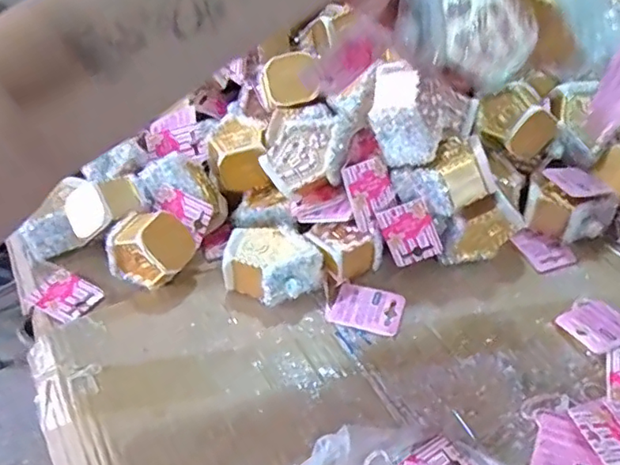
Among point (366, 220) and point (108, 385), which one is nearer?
point (108, 385)

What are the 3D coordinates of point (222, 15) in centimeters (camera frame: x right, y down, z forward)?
(-5.0, -12.5, 33.7)

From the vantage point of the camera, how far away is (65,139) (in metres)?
0.315

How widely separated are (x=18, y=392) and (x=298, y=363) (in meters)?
1.027

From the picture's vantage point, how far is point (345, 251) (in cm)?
52.7

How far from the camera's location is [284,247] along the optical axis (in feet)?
1.719

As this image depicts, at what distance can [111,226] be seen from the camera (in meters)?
0.542

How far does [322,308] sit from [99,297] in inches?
8.28

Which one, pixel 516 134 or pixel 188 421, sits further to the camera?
pixel 516 134

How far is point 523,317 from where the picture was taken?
515 mm

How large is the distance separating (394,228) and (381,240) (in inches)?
0.60

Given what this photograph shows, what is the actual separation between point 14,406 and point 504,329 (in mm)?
1105

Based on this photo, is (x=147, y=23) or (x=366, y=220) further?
(x=366, y=220)

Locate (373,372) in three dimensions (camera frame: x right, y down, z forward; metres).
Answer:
(0.052, 0.114, 0.478)

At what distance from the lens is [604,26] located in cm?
37.7

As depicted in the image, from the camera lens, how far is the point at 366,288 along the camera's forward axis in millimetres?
537

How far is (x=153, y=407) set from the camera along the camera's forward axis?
0.454 m

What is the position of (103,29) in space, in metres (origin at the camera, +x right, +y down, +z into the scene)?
(-0.101, -0.099, 0.286)

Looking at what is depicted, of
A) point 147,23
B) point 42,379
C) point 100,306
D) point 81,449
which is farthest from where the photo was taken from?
point 100,306

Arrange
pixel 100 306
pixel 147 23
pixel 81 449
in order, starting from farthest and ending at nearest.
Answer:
pixel 100 306 → pixel 81 449 → pixel 147 23

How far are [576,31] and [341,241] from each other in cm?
25.2

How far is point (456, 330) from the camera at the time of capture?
504mm

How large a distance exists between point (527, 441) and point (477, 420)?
3.8 cm
